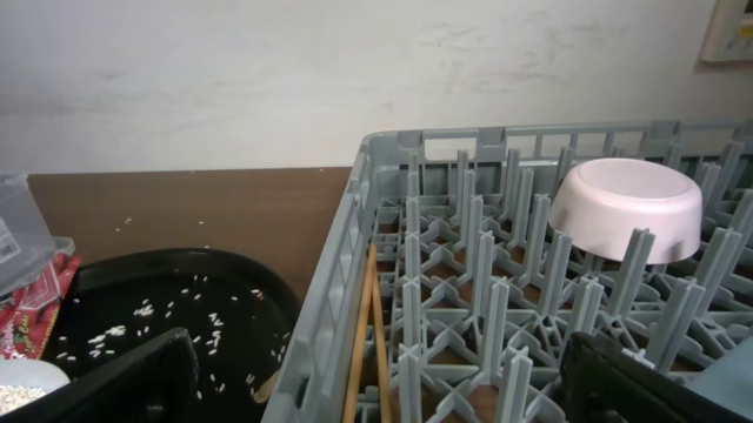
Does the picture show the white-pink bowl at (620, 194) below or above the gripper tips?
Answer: In the picture, the white-pink bowl at (620, 194) is above the gripper tips.
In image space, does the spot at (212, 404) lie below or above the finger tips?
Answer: The spot at (212, 404) appears below the finger tips in the 2D image.
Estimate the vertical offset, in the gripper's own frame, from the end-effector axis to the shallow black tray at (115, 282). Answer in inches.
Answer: Shift 6.6 inches down.
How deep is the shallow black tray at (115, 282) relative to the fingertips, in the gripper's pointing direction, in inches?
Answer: It's 10.3 inches.
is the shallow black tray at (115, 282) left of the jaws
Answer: yep
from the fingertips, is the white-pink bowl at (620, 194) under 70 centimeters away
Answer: yep
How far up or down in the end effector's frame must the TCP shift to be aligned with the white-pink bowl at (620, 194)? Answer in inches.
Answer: Shift 1.7 inches down.
